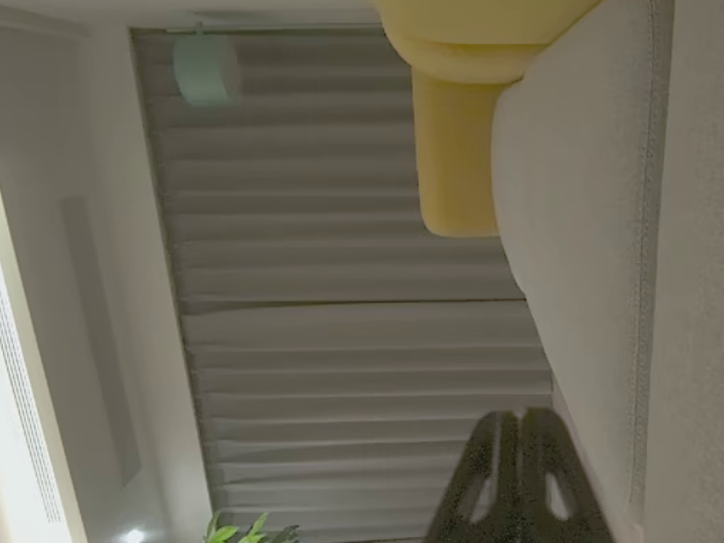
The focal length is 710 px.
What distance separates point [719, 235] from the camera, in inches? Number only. 11
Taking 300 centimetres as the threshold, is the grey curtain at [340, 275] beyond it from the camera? yes
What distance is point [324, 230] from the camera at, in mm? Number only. 4027
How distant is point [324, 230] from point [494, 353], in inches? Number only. 46
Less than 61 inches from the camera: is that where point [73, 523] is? no
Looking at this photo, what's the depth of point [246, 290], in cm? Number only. 416
